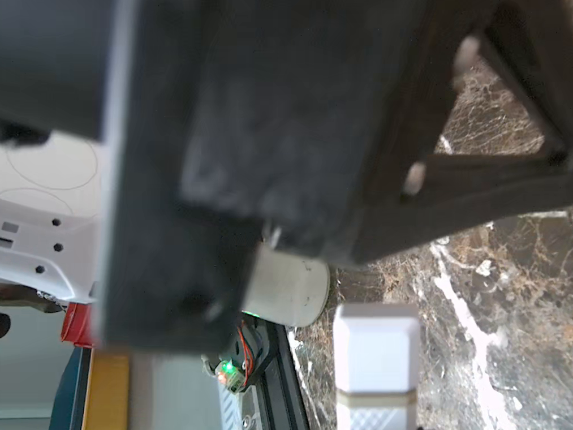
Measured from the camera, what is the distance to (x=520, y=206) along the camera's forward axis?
3.26 inches

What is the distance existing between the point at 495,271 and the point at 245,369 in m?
0.26

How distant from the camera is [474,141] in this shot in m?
0.24

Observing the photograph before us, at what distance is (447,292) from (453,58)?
0.19 metres

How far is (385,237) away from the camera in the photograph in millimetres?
71

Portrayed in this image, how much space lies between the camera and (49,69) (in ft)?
0.19

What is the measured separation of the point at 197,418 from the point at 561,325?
0.43 metres

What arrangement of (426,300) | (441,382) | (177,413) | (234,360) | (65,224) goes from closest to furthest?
(441,382)
(426,300)
(65,224)
(234,360)
(177,413)

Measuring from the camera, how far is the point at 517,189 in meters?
0.08

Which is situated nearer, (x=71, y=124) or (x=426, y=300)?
(x=71, y=124)

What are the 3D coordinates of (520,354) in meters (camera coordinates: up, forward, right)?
(-0.068, 0.172, 0.121)

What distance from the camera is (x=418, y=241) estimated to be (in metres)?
0.07

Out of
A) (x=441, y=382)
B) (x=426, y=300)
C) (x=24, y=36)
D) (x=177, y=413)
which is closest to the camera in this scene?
(x=24, y=36)

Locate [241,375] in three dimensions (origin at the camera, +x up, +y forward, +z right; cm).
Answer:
(-14.4, 37.8, -3.9)

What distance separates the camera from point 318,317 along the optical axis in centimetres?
33.4

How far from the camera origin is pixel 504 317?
7.32 inches

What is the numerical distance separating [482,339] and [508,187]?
0.480 feet

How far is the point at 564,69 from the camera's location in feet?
0.22

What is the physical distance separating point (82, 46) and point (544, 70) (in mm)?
77

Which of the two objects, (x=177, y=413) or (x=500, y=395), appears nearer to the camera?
(x=500, y=395)

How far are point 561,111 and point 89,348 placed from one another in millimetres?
828

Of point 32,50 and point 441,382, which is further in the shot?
point 441,382

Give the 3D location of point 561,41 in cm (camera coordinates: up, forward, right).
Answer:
(3.2, 6.5, 5.3)
